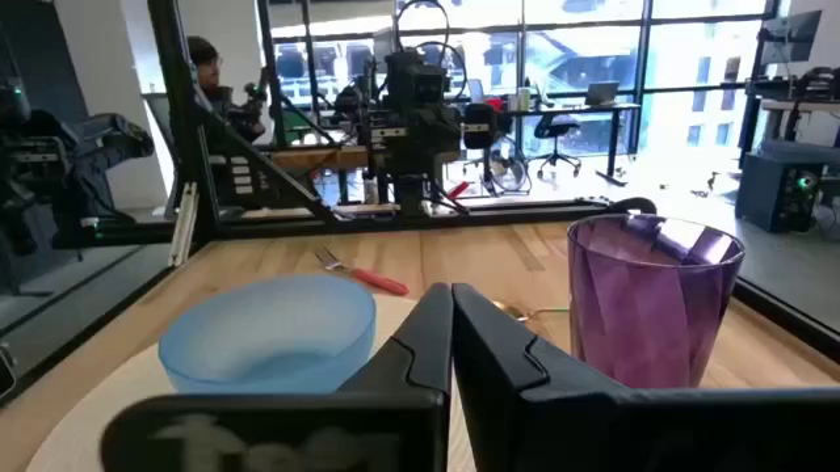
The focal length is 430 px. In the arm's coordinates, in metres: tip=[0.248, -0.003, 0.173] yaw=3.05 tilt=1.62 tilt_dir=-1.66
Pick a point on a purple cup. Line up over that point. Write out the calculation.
Purple cup: pixel (637, 277)
Spot straight below the gripper: below the image
Gap right in the image ~ 0.089 m
Gap up in the image ~ 0.087 m
Image right, in the arm's axes = (cos(yaw), sin(yaw)) = (cos(3.05), sin(3.05)) = (-0.996, 0.091)
Image up, in the arm's axes = (-sin(yaw), cos(yaw)) = (-0.091, -0.996)
Move = gap right * image right + gap up * image up = 0.089 * (-0.996, 0.091) + 0.087 * (-0.091, -0.996) = (-0.097, -0.079) m
Target = tip + move = (0.248, -0.003) + (-0.097, -0.079) = (0.151, -0.082) m
Length of the move = sqrt((-0.097)**2 + (-0.079)**2) = 0.125 m
Lined up already (within 0.02 m)? 0.125 >= 0.02, so no
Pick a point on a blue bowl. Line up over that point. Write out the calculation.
Blue bowl: pixel (276, 338)
Spot straight below the gripper: below the image
Gap right in the image ~ -0.164 m
Gap up in the image ~ 0.268 m
Image right, in the arm's axes = (cos(yaw), sin(yaw)) = (cos(3.05), sin(3.05)) = (-0.996, 0.091)
Image up, in the arm's axes = (-sin(yaw), cos(yaw)) = (-0.091, -0.996)
Move = gap right * image right + gap up * image up = -0.164 * (-0.996, 0.091) + 0.268 * (-0.091, -0.996) = (0.139, -0.282) m
Target = tip + move = (0.248, -0.003) + (0.139, -0.282) = (0.387, -0.285) m
Length of the move = sqrt(0.139**2 + (-0.282)**2) = 0.314 m
Lined up already (within 0.02 m)? 0.314 >= 0.02, so no
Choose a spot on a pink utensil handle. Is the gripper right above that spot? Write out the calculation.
Pink utensil handle: pixel (398, 290)
Spot straight below the gripper: below the image
Gap right in the image ~ -0.051 m
Gap up in the image ~ 0.391 m
Image right, in the arm's axes = (cos(yaw), sin(yaw)) = (cos(3.05), sin(3.05)) = (-0.996, 0.091)
Image up, in the arm's axes = (-sin(yaw), cos(yaw)) = (-0.091, -0.996)
Move = gap right * image right + gap up * image up = -0.051 * (-0.996, 0.091) + 0.391 * (-0.091, -0.996) = (0.015, -0.394) m
Target = tip + move = (0.248, -0.003) + (0.015, -0.394) = (0.263, -0.397) m
Length of the move = sqrt(0.015**2 + (-0.394)**2) = 0.394 m
Lined up (within 0.02 m)? 0.394 >= 0.02, so no
